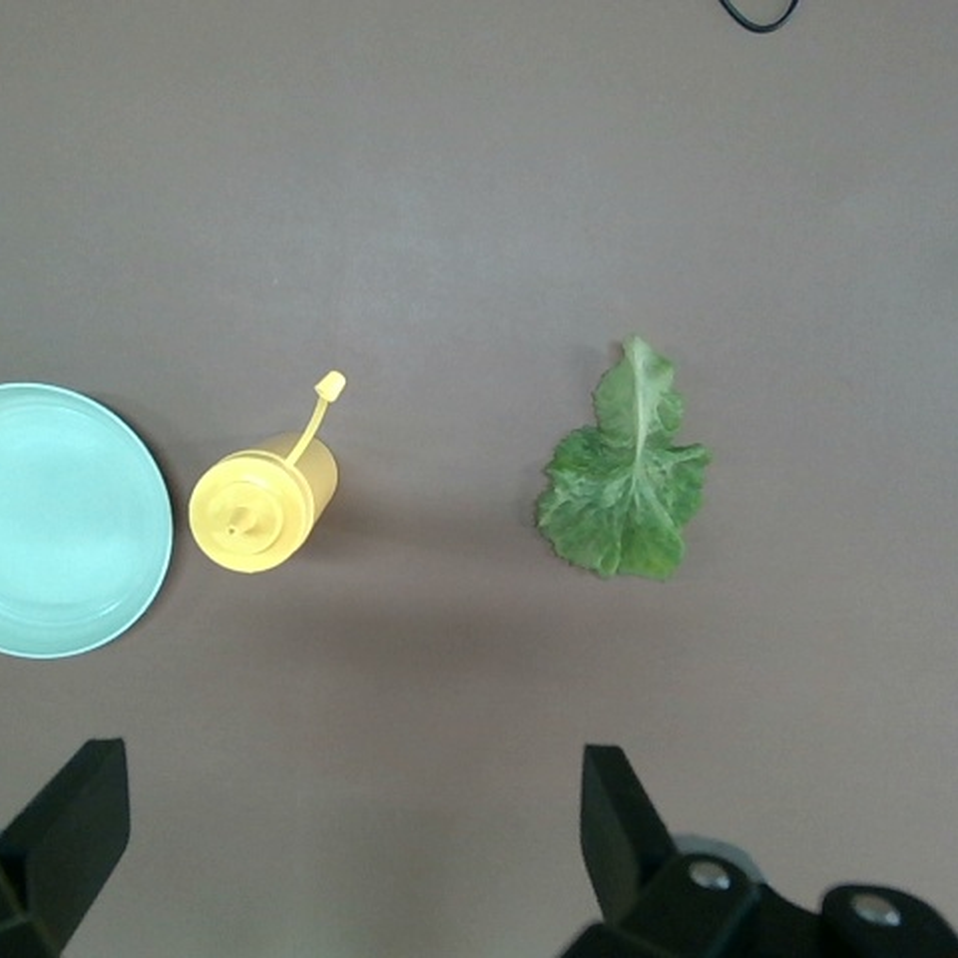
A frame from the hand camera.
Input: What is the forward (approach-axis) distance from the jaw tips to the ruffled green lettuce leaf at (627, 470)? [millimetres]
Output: Roughly 386 millimetres.
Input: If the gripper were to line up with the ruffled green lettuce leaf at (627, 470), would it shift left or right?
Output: Pretty sure it's right.
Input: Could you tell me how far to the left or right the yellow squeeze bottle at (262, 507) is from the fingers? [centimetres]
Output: My estimate is 6.4 centimetres left.
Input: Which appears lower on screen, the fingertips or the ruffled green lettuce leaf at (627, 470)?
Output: The fingertips are lower in the frame.
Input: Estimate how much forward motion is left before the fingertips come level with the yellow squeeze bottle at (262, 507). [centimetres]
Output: The yellow squeeze bottle at (262, 507) is 23.5 centimetres ahead.
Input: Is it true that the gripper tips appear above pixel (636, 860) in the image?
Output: Yes.
